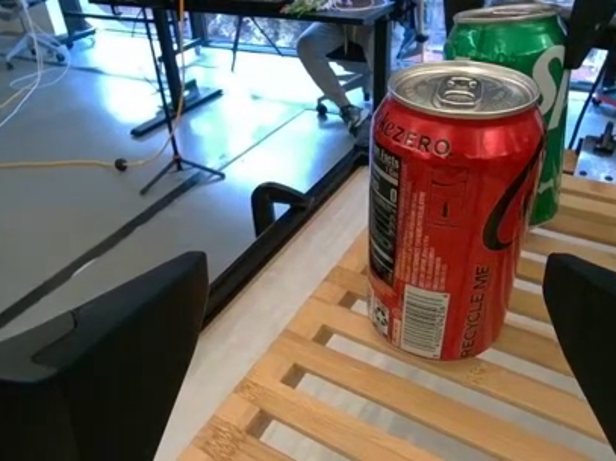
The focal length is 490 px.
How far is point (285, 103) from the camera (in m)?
3.256
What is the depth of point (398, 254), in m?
0.197
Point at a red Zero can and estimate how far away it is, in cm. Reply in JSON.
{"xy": [457, 127], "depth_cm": 17.3}
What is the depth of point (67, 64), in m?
4.063
